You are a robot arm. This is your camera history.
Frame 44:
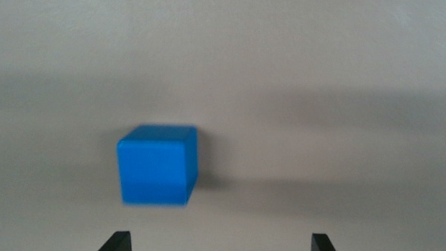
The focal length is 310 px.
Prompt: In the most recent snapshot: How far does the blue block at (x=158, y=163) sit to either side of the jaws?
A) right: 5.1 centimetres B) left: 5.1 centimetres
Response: B

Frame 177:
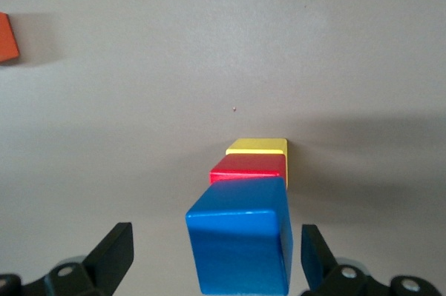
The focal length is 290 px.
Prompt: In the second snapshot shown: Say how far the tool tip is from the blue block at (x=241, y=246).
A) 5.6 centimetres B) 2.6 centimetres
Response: B

